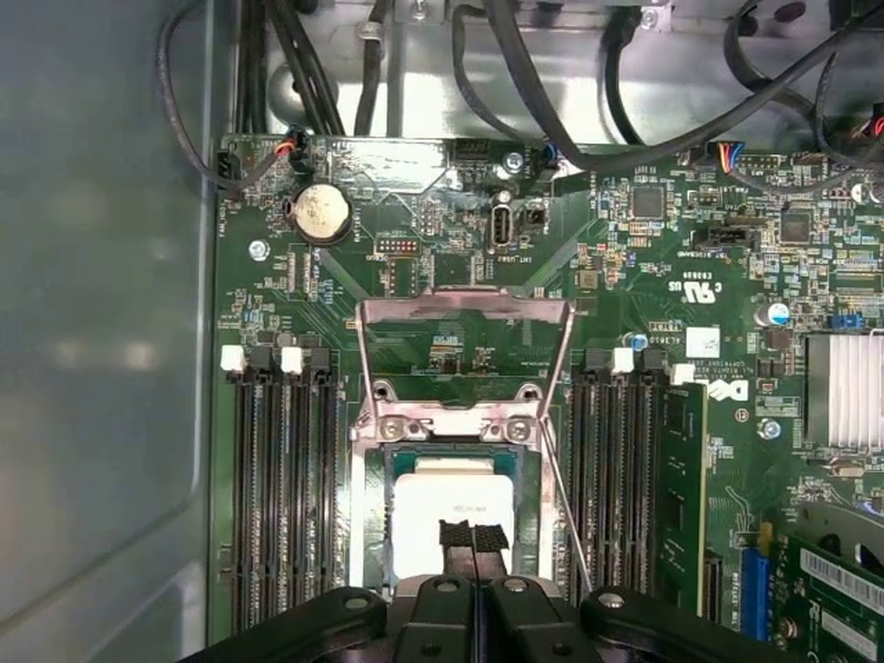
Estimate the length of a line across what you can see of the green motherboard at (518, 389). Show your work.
True size ≈ 22.8 cm
Endpoints: (214, 389), (807, 389)
Size in pixels = 807 − 214 = 593 px
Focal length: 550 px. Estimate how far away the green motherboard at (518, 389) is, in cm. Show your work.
Distance = focal length × true size / size in pixels = 550 × 22.8 / 593 = 21.1 cm
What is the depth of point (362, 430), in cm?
20.4
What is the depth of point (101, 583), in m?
0.142
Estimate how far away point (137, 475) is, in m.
0.159
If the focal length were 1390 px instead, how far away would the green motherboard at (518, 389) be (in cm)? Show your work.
Distance = focal length × true size / size in pixels = 1390 × 22.8 / 593 = 53.4 cm
